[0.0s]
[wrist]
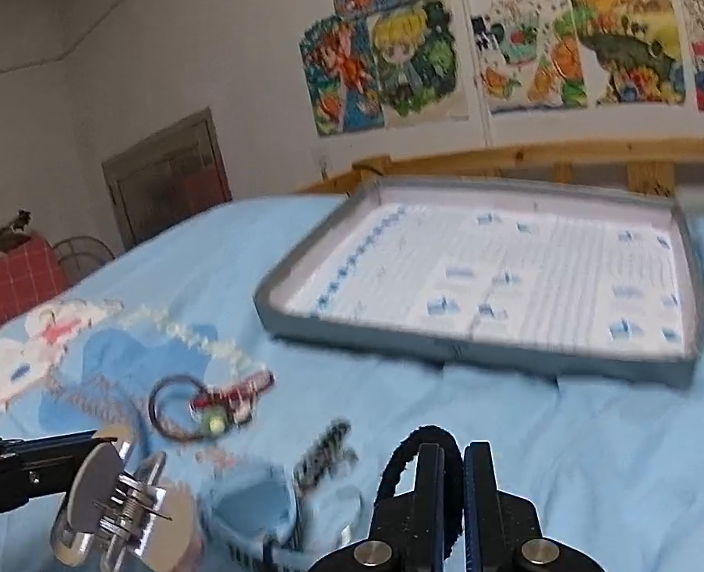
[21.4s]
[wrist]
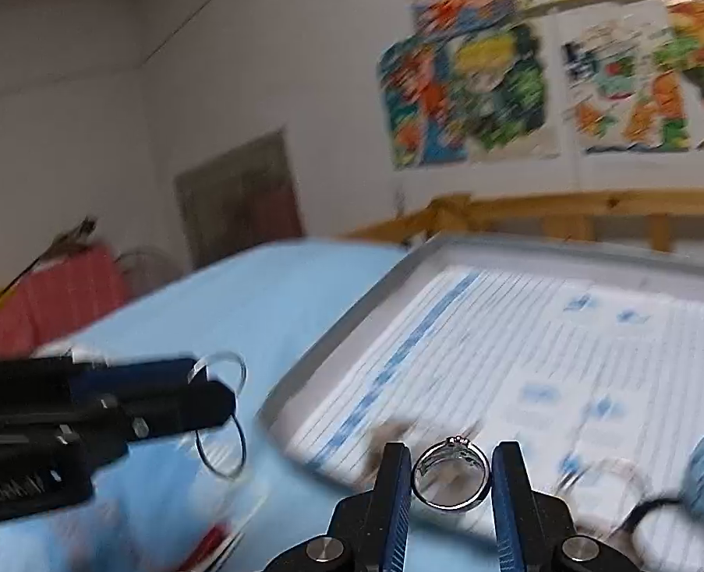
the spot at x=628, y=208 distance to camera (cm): 92
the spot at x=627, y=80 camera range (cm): 87
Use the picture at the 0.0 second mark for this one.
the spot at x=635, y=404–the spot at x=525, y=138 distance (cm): 106
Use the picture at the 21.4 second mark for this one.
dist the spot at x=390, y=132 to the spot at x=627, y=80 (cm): 68
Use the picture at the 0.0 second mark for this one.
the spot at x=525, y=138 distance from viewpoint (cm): 114
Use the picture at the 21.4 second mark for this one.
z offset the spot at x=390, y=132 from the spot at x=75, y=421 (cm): 124
